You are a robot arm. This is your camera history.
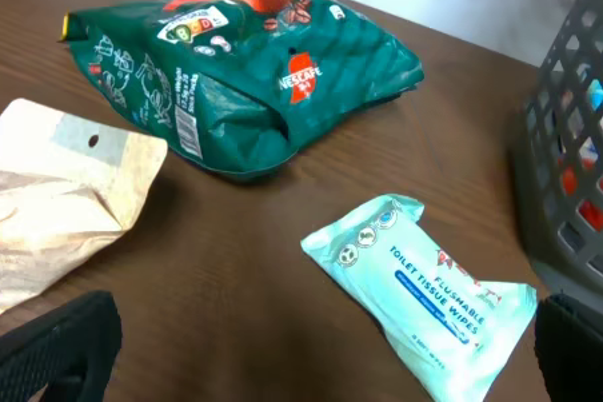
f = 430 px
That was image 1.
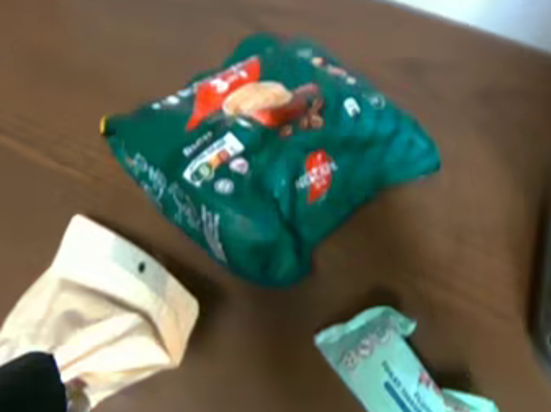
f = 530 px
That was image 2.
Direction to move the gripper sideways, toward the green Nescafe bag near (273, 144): left.
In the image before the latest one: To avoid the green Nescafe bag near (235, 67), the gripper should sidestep right.
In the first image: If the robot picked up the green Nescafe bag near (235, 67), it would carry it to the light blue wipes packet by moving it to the right in the frame.
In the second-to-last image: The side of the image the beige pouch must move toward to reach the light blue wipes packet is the right.
